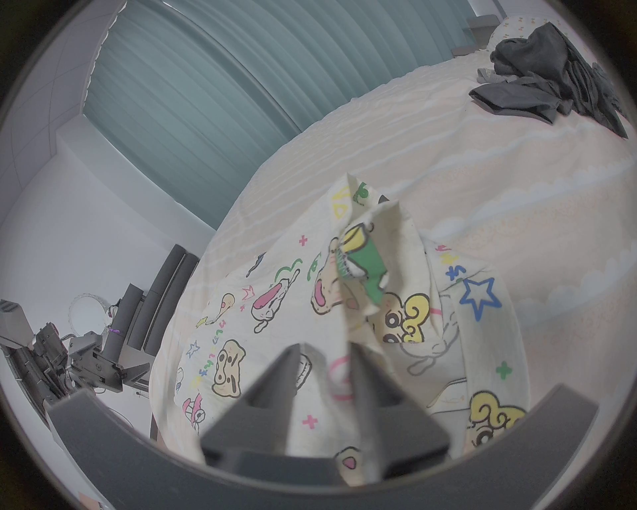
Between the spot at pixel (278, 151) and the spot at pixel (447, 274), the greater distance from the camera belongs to the spot at pixel (278, 151).
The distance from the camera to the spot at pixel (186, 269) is 1635 millimeters.
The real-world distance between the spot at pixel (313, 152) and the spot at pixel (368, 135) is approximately 201 millimeters.
